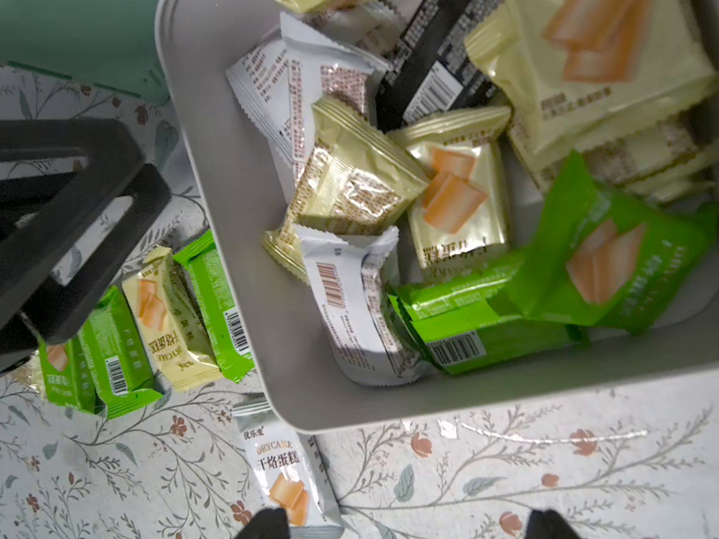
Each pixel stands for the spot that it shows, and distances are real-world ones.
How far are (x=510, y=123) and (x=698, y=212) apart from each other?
0.246ft

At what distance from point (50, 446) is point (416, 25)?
17.82 inches

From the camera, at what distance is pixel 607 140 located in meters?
0.12

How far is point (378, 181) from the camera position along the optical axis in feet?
0.56

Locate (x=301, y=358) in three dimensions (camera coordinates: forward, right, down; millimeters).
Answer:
(217, -29, 44)

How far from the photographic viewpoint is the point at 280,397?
193 mm

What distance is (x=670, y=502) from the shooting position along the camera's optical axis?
0.16m

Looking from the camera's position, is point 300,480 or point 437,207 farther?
point 300,480

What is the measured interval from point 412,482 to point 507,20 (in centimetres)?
20.8

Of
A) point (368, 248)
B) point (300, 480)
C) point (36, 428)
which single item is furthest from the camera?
point (36, 428)

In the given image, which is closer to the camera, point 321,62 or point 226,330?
point 321,62

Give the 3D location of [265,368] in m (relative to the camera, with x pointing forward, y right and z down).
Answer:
(0.194, -0.042, 0.043)

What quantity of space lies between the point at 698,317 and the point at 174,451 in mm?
335

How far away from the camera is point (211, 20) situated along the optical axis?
203mm

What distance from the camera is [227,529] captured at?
0.30 metres

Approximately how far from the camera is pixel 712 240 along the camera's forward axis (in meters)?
0.13

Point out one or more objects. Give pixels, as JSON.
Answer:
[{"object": "light-grey box", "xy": [540, 382]}]

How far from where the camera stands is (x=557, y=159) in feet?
0.41
